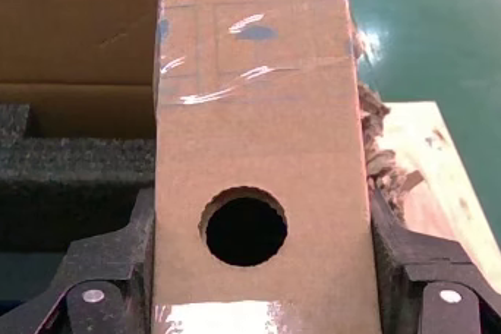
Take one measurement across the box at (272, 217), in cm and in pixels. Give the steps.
Actual size ≈ 4.8 cm
Endpoints: (156, 228), (367, 209)
Size in the image = √((367 − 156)² + (228 − 209)²) = 212 px
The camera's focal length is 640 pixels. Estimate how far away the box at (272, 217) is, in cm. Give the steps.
Distance = focal length × actual size / size in the image = 640 × 4.8 / 212 = 14.5 cm
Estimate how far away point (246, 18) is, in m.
0.166
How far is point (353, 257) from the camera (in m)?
0.142
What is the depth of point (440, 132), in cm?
128.8
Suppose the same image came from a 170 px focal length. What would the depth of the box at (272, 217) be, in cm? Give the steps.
Distance = focal length × actual size / size in the image = 170 × 4.8 / 212 = 3.8 cm
